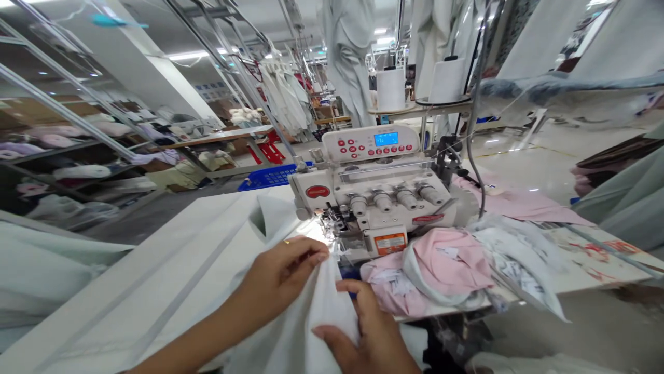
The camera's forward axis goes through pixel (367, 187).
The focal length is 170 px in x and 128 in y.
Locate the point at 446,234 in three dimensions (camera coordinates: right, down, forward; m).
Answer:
(0.129, 0.102, 0.271)

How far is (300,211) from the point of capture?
23.6 centimetres

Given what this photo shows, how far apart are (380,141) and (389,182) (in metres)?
0.096

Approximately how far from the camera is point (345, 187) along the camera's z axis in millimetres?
243

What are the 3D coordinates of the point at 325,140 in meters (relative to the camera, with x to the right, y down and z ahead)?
(-0.066, -0.098, 0.262)

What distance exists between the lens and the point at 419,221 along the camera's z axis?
0.291 metres

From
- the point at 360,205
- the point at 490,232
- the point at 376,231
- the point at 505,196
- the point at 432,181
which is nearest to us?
the point at 360,205

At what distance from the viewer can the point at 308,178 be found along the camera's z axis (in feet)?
0.721

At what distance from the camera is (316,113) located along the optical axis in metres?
1.766

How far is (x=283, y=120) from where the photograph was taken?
2398 mm

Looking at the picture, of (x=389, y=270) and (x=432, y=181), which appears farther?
(x=389, y=270)

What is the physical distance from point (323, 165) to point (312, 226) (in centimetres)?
14.8

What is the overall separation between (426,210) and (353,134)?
200 millimetres

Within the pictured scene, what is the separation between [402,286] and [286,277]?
0.564ft

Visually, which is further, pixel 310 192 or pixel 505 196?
pixel 505 196

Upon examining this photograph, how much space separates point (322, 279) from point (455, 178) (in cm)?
49.8

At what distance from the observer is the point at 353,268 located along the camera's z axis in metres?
0.323

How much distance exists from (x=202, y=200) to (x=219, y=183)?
270.5cm

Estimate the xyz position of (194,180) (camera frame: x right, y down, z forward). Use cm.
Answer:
(-273.9, -14.6, 261.3)

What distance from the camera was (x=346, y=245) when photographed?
0.946 feet

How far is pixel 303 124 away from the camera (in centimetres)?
229.9

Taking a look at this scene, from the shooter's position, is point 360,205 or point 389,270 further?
point 389,270

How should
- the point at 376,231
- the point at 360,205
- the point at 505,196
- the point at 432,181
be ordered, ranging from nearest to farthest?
the point at 360,205 → the point at 432,181 → the point at 376,231 → the point at 505,196
